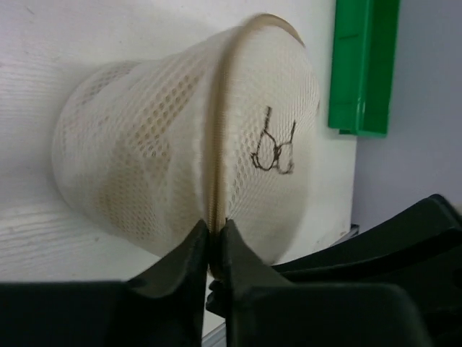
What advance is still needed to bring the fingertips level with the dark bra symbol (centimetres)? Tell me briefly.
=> Around 4.6 cm to go.
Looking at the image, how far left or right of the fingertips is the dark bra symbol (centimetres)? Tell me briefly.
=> Just about 3.8 cm to the right.
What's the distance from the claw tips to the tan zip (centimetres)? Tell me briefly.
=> That's about 3.3 cm.
